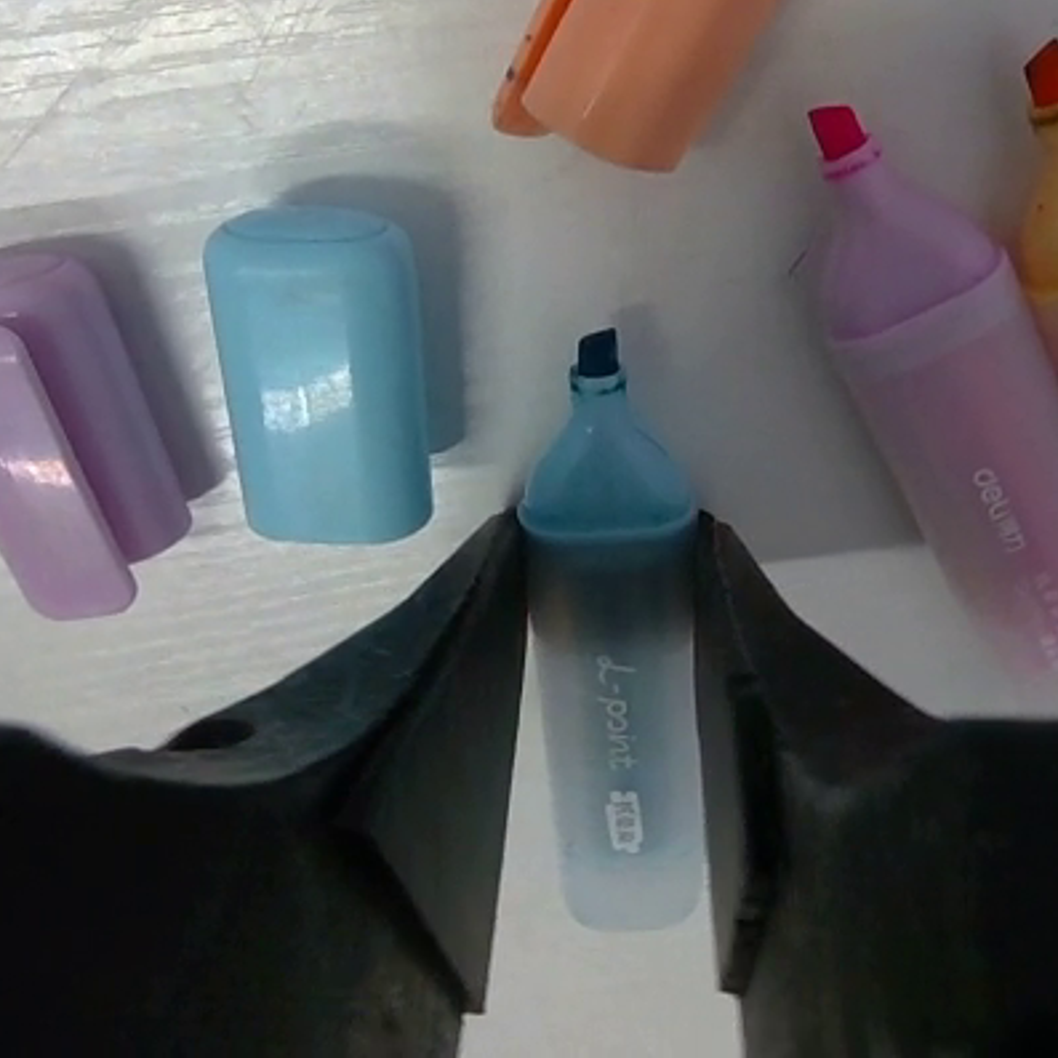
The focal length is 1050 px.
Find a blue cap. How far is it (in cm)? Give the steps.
Pixel: (321, 374)
Edge pixels: (301, 206), (348, 541)
Size in pixels = √((348 − 301)² + (541 − 206)²) = 338 px
Real size ≈ 4.1 cm
Distance = focal length × real size ÷ size in pixels = 1050 × 4.1 ÷ 338 = 12.7 cm
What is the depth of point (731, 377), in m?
0.139
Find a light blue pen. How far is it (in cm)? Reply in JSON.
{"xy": [614, 659], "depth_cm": 14.5}
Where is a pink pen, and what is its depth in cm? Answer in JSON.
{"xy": [971, 419], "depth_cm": 12.8}
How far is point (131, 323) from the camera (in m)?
0.134
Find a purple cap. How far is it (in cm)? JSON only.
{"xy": [27, 433], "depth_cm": 12.3}
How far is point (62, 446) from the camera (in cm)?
12.5
